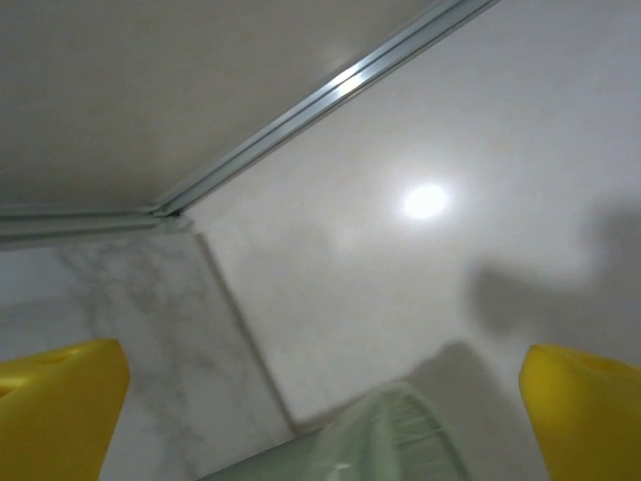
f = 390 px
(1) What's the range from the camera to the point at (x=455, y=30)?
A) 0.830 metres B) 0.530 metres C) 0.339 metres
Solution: B
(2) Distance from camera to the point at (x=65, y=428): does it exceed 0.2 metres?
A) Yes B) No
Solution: B
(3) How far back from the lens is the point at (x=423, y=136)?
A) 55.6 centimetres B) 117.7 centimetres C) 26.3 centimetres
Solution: A
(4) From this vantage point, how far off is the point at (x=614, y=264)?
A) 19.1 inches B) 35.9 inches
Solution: A
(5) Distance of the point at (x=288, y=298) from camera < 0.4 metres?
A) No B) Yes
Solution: A
